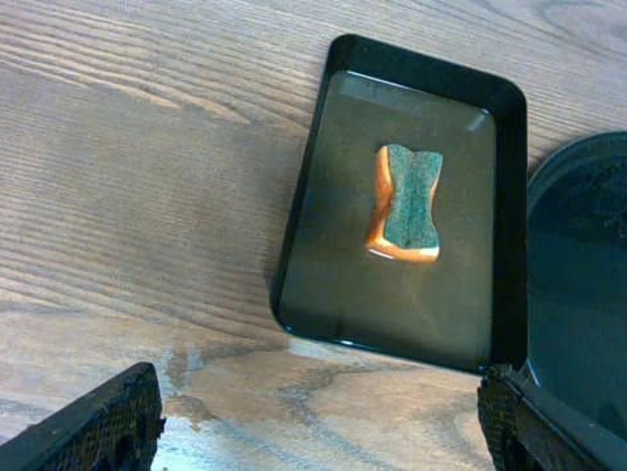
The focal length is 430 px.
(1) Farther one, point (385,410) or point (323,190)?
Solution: point (323,190)
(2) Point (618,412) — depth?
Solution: about 33 cm
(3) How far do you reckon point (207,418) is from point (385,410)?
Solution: about 12 cm
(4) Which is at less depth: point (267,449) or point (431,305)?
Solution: point (267,449)
